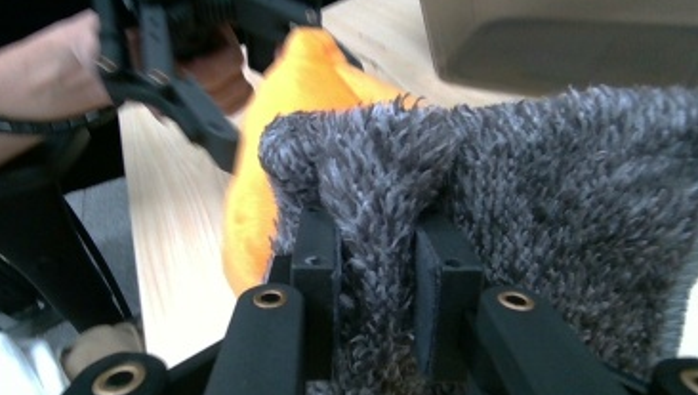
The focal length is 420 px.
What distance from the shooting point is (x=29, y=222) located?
0.384 metres

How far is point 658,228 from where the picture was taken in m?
0.088

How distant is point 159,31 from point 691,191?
0.624 ft

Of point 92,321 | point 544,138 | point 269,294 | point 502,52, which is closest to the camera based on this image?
point 269,294

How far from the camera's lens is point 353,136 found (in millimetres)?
79

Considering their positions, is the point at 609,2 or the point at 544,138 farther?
the point at 609,2

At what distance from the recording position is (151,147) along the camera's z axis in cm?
40.8

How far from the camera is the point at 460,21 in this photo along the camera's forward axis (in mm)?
383

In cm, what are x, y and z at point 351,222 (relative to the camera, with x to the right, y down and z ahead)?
(0.0, 0.5, 8.0)

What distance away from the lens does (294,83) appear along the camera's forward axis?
145mm

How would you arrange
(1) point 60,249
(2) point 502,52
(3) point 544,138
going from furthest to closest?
(1) point 60,249 > (2) point 502,52 > (3) point 544,138

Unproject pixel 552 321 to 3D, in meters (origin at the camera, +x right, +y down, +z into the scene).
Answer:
(0.030, 0.018, 0.062)

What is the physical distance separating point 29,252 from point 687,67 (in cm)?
60.0

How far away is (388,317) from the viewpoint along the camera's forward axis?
8.1 cm

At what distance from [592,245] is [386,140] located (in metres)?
0.050

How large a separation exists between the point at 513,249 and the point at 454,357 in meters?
0.029

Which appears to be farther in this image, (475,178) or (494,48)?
(494,48)

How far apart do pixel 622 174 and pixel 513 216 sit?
0.073 feet

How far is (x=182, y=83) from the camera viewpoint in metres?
0.163

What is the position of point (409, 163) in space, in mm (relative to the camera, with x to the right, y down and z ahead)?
(11, -7, 81)

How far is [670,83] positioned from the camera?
0.972ft

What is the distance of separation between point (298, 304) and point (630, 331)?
79 millimetres
